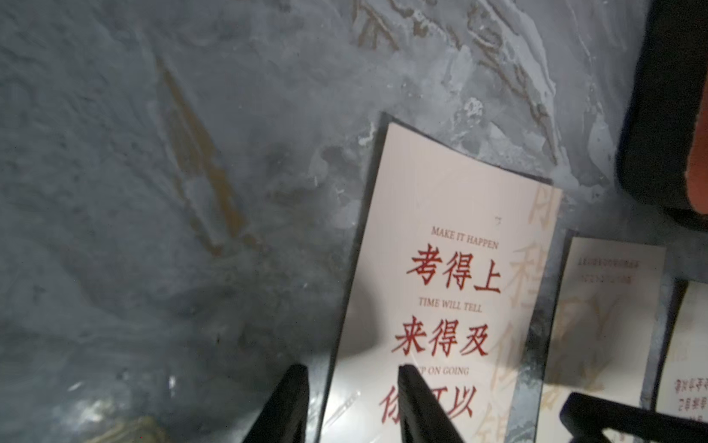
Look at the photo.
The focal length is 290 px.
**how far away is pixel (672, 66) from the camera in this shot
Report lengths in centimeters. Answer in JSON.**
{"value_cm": 13.9}

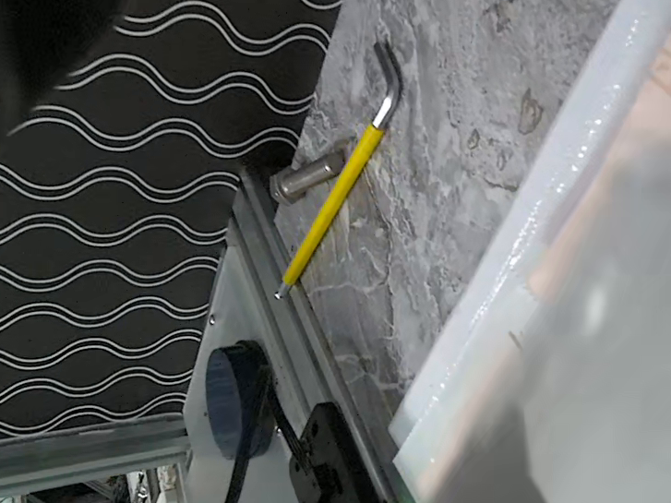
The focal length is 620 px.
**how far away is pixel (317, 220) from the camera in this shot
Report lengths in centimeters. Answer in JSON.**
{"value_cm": 39.8}

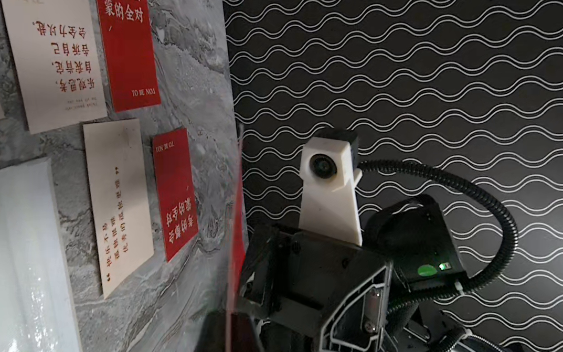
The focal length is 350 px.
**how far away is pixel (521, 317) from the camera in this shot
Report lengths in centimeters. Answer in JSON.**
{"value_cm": 74.5}

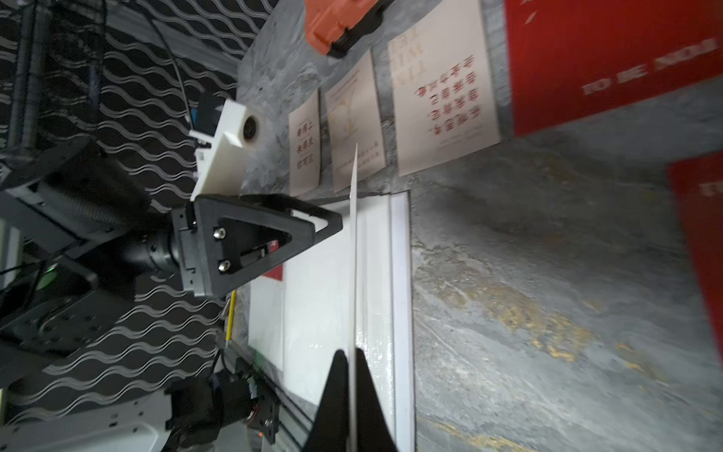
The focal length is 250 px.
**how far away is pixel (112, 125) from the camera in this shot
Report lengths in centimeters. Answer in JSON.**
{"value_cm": 60.0}

